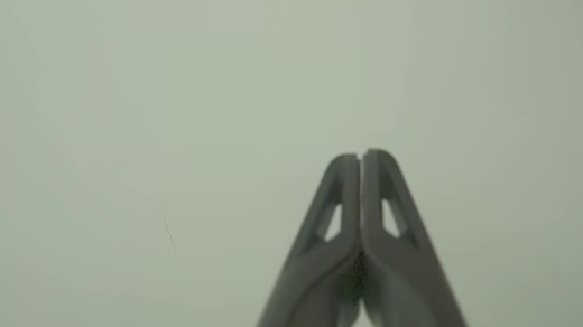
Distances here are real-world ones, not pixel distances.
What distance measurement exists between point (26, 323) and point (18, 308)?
38 mm

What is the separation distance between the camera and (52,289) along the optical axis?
41.21 inches

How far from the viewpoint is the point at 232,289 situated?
3.337ft

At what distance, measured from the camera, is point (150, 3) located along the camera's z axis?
77.0 cm

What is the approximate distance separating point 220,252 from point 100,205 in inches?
8.33

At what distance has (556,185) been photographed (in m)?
0.858

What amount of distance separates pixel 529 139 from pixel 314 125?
327mm

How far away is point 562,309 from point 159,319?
75.6 cm

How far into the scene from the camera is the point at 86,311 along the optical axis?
1.070 metres

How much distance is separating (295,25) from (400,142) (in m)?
0.229

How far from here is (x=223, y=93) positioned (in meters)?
0.829

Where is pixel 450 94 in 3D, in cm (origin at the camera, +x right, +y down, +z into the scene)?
(23.0, -10.0, 80.1)

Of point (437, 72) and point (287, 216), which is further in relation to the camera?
point (287, 216)

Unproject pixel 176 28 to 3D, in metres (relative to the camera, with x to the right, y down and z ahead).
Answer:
(-0.156, -0.183, 0.786)

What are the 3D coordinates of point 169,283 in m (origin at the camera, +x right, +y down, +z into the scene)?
(-0.220, 0.219, 1.020)

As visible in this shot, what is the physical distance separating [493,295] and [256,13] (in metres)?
0.641

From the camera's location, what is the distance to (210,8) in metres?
0.768

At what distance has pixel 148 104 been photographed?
2.778 ft

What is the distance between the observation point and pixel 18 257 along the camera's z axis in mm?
1012
